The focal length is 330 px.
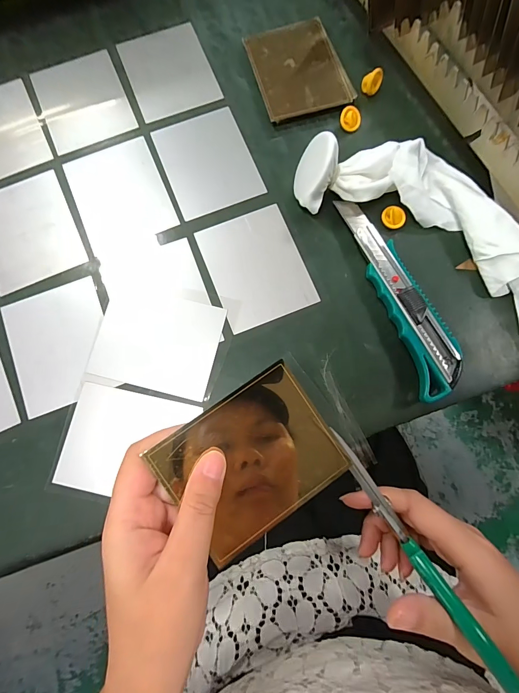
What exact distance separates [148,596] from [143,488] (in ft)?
0.163

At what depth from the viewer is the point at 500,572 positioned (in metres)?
0.192

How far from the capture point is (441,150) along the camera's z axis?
0.316 meters

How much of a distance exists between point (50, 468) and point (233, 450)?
0.189 m

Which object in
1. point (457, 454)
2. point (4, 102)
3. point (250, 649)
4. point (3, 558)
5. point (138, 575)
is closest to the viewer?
point (138, 575)

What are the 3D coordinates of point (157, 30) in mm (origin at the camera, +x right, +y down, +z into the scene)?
(-105, -323, 342)

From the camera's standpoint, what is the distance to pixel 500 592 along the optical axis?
0.187m

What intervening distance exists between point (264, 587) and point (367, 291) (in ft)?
0.932

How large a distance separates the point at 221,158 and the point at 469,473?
104.7 cm

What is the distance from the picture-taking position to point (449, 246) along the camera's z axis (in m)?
0.295

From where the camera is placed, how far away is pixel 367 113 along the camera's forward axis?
32.4 cm

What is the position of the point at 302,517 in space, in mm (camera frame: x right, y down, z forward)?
(45, 181, 352)

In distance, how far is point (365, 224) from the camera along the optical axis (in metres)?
0.286

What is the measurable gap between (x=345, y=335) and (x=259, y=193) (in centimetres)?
15.1

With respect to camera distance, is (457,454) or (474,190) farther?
(457,454)

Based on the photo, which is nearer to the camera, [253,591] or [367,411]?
[367,411]

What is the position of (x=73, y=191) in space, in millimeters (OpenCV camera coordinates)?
(-170, -142, 305)

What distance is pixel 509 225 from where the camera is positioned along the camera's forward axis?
0.890 ft

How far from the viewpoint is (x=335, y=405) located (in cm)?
27.0

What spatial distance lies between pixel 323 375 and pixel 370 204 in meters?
0.157

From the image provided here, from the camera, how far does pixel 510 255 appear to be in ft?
0.883

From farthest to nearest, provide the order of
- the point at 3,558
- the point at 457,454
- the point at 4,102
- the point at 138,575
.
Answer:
1. the point at 457,454
2. the point at 4,102
3. the point at 3,558
4. the point at 138,575

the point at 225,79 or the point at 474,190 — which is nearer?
the point at 474,190
